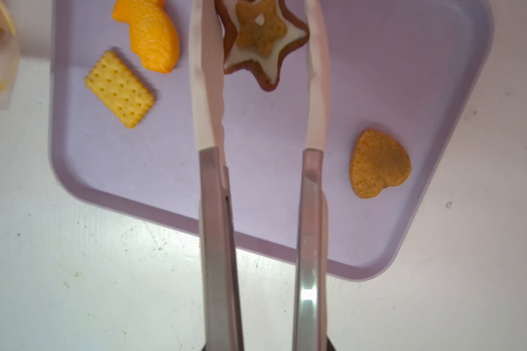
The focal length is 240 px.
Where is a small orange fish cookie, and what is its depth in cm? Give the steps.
Pixel: (138, 7)
Endpoints: (129, 38), (171, 21)
Apparent size = √((171 − 129)² + (38 − 21)²) = 45 px
Actual size ≈ 3.4 cm
Distance from the camera = focal length × actual size ÷ apparent size = 240 × 3.4 ÷ 45 = 18.1 cm
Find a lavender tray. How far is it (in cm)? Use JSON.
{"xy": [409, 43], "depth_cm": 18.5}
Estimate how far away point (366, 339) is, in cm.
25.7
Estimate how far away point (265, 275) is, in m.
0.24
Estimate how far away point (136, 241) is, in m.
0.23
